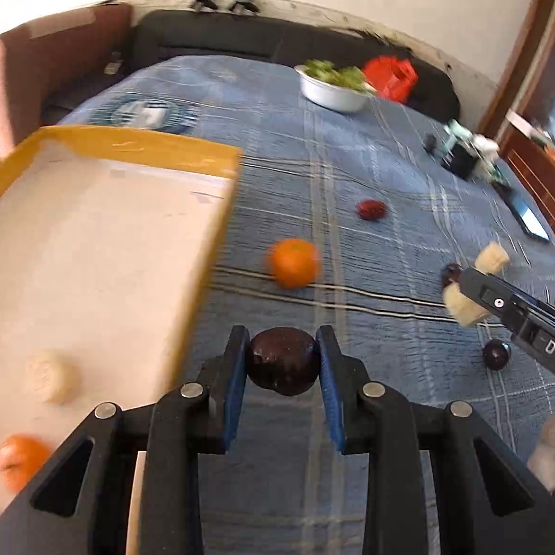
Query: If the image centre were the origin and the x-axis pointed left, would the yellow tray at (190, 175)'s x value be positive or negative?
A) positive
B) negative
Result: A) positive
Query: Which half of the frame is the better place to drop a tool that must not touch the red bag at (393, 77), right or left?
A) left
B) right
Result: A) left
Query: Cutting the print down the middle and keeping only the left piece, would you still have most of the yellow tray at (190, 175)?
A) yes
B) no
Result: A) yes
